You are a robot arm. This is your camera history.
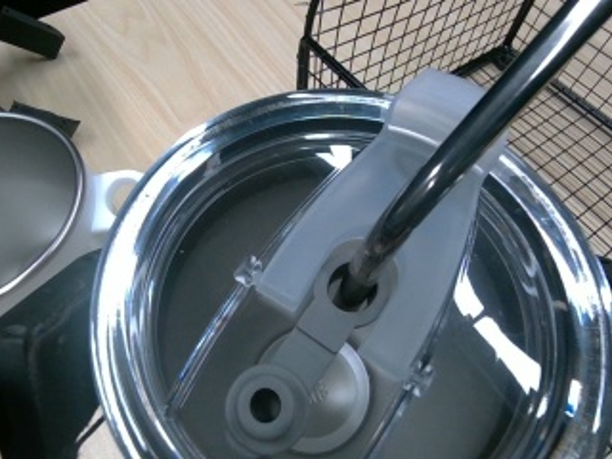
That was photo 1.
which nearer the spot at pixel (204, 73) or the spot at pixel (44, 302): The spot at pixel (44, 302).
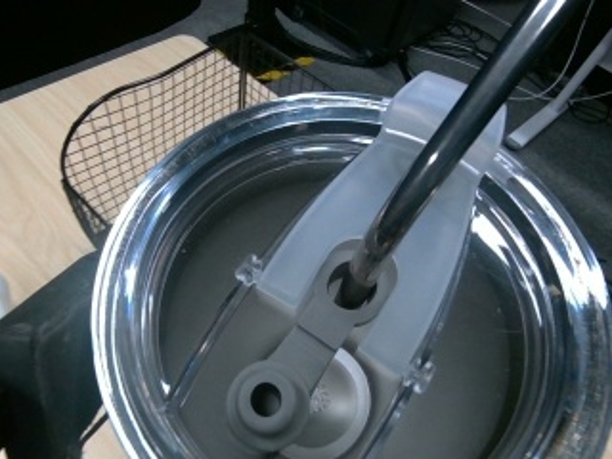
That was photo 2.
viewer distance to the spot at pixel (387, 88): 166.7 centimeters.
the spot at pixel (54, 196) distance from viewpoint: 43.8 centimeters.
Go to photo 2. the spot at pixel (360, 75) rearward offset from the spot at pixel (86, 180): 123.5 centimeters.
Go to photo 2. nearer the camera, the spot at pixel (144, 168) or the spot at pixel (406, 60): The spot at pixel (144, 168).
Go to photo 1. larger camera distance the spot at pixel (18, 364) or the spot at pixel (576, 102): The spot at pixel (576, 102).
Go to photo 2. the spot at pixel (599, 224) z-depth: 144.8 centimeters.
